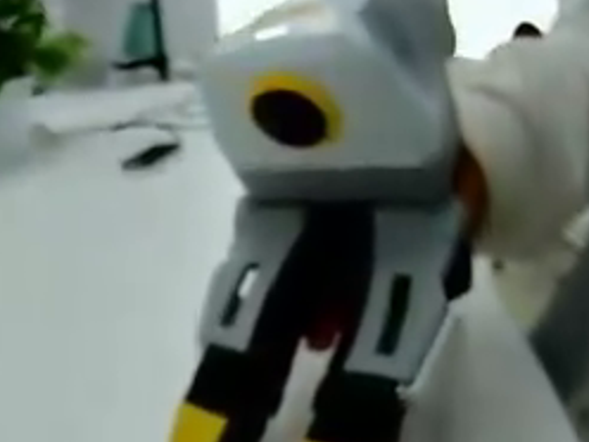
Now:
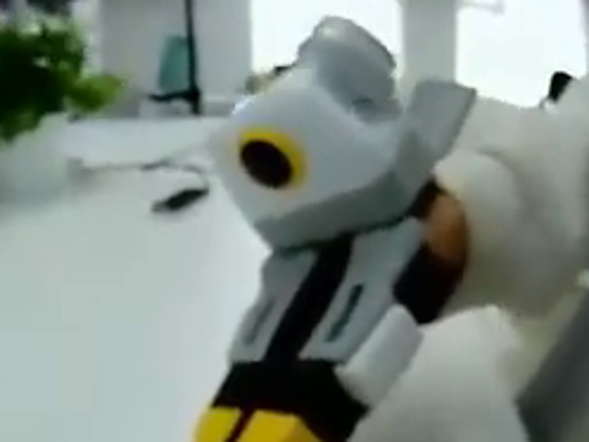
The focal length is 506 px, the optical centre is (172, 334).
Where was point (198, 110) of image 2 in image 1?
[166, 76]
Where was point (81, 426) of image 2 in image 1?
[56, 394]
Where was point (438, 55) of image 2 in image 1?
hidden
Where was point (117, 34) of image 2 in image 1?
[80, 6]
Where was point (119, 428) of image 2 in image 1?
[98, 394]
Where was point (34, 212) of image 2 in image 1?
[0, 181]
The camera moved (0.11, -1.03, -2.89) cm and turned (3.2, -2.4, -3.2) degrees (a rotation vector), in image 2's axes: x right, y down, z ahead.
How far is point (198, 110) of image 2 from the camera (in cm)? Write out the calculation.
Match in image 1: (166, 76)
Lens distortion: too large to triangulate
Estimated depth: about 197.6 cm
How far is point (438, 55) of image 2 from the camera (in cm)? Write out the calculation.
Match in image 1: hidden, so can't triangulate
Estimated depth: about 383.2 cm
